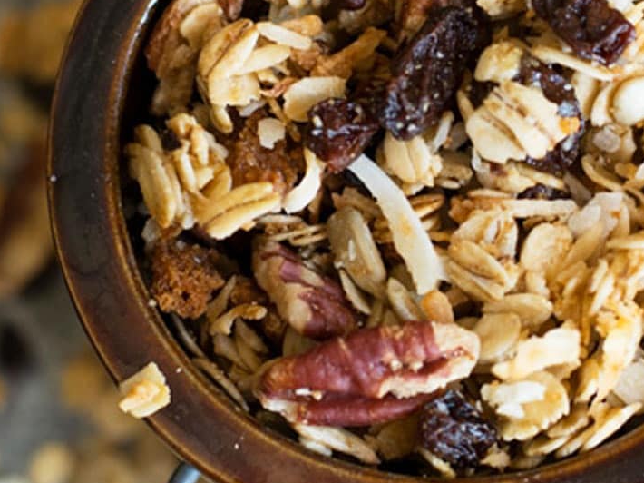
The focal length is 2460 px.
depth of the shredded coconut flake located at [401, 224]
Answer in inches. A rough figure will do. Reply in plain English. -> The estimated depth of the shredded coconut flake located at [401, 224] from the camera is 11 inches.
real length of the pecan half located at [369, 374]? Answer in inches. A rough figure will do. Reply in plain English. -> Physically, the pecan half located at [369, 374] is about 1 inch in length.
